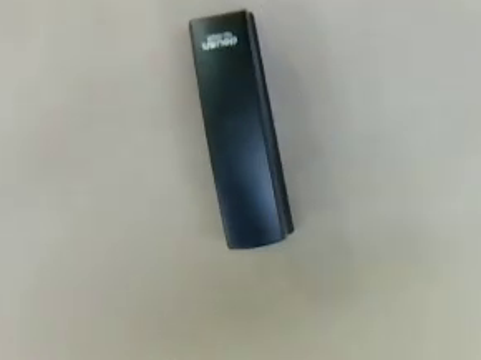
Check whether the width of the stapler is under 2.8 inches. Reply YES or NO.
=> YES
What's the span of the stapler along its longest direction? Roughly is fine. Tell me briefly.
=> 4 inches end to end.
